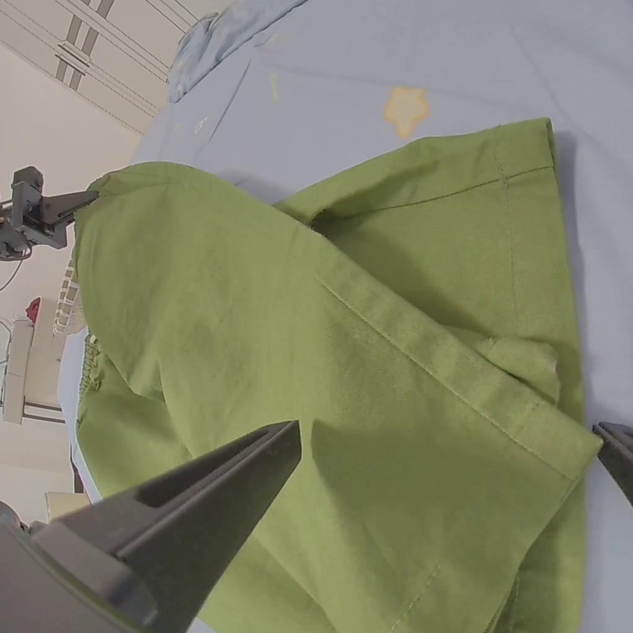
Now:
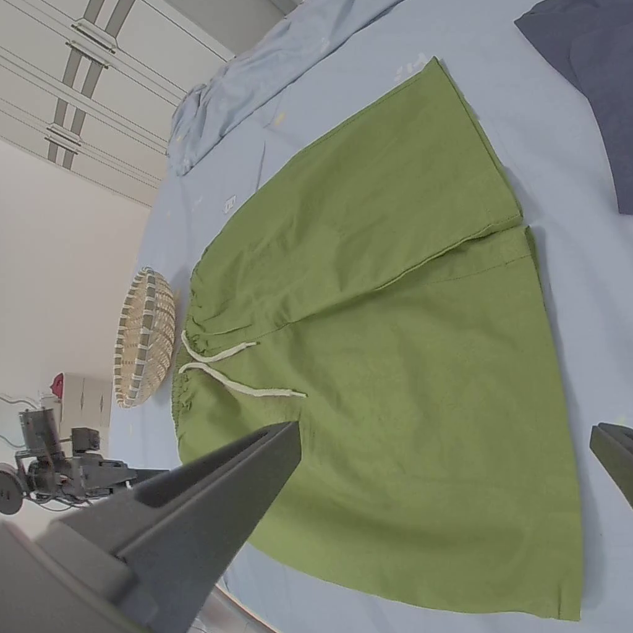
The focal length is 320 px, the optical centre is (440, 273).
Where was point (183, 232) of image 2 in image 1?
[156, 156]
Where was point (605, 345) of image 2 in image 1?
out of view
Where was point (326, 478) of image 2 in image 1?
hidden
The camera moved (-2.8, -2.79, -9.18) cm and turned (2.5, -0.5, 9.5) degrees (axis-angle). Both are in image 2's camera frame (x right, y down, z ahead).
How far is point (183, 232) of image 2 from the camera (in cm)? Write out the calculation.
Same point in image 1: (156, 156)
Lens distortion: too large to triangulate
Depth by eye ≈ 62.6 cm
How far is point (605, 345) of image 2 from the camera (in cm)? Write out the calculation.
Same point in image 1: out of view, so can't triangulate
Depth by eye ≈ 17.9 cm
